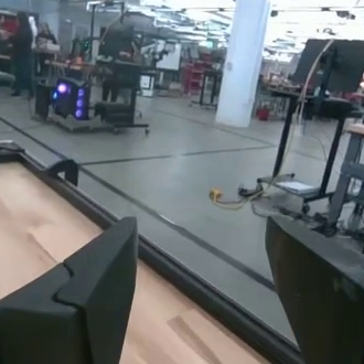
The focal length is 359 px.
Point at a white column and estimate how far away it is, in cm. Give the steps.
Location: (242, 55)
Opposite edges: (226, 53), (261, 59)
Span in the image = √((261 − 226)² + (59 − 53)²) = 36 px
True span ≈ 54.3 cm
Distance = focal length × true span / span in the image = 359 × 54.3 / 36 = 541.5 cm
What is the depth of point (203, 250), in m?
2.457
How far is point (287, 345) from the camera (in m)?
0.348
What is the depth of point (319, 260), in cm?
7.4
